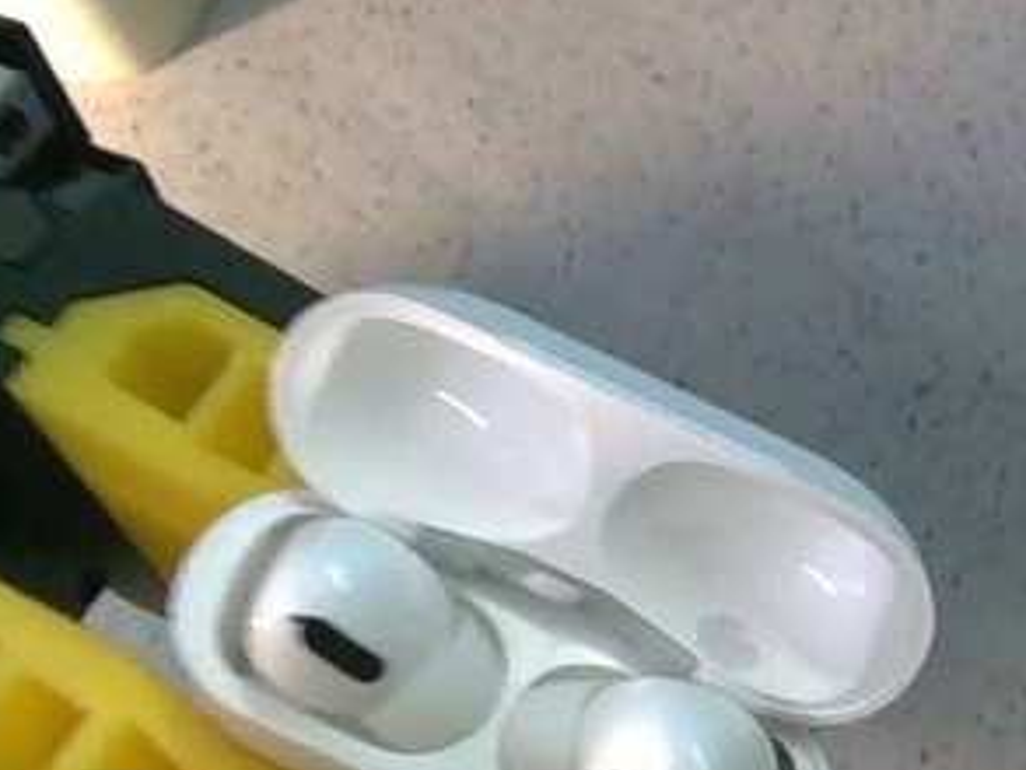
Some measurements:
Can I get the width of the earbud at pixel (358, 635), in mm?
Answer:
about 14 mm
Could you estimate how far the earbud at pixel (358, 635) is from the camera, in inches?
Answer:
about 4.3 in
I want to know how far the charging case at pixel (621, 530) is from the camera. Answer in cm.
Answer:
about 11.6 cm
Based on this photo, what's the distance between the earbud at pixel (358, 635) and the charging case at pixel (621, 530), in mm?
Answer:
about 23 mm
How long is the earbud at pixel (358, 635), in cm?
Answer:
about 2.2 cm
